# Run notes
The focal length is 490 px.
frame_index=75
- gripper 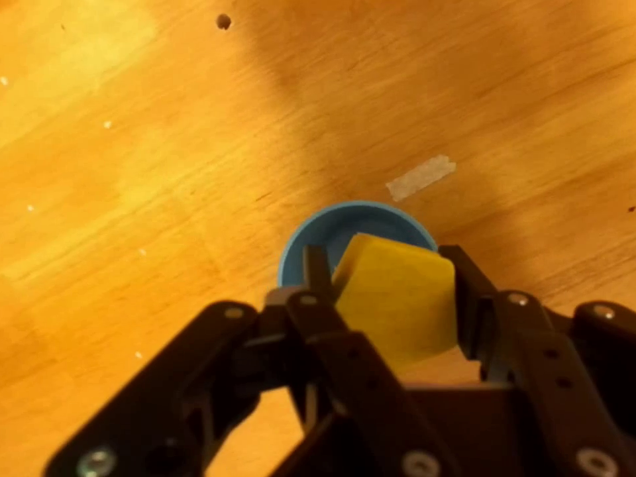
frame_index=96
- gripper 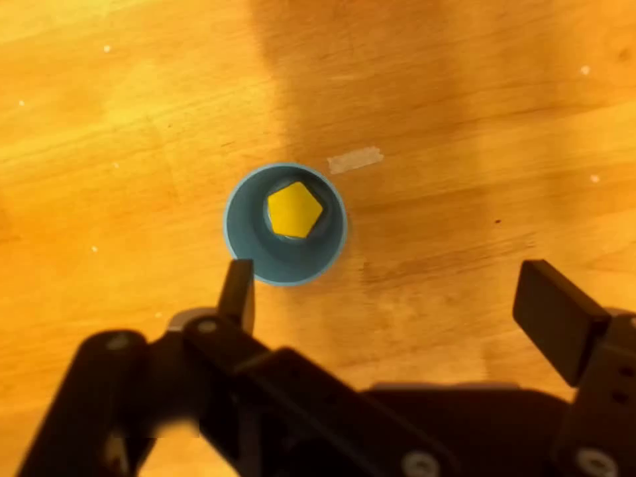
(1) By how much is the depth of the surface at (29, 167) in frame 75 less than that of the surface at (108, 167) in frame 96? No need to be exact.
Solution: 2 inches
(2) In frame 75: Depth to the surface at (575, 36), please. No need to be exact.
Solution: 11 inches
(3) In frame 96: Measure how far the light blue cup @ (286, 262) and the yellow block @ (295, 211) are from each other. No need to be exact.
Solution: 2 inches
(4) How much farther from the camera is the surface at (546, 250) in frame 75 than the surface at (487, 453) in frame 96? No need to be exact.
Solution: 8 inches
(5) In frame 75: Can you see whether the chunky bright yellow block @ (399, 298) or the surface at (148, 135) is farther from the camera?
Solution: The surface at (148, 135)
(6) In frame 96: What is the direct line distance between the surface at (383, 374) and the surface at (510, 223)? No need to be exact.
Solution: 6 inches
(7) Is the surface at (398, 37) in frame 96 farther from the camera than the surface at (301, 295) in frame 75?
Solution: Yes
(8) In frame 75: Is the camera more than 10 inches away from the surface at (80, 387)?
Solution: Yes
